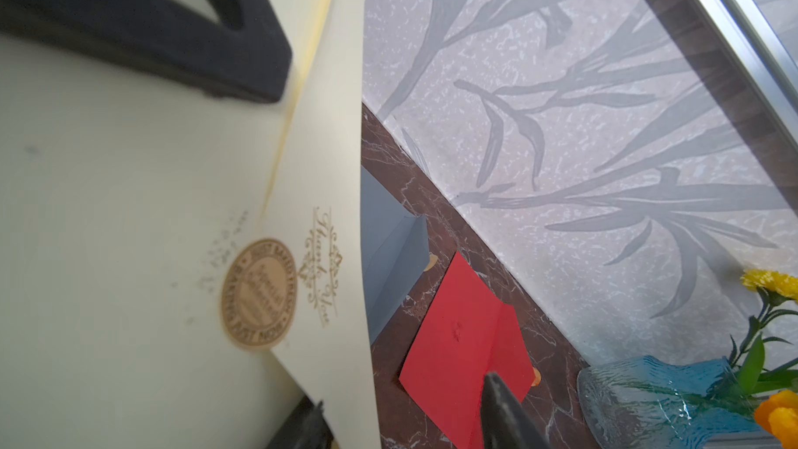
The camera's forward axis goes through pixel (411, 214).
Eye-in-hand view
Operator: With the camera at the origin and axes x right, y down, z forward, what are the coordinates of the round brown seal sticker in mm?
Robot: (-34, 14, 68)
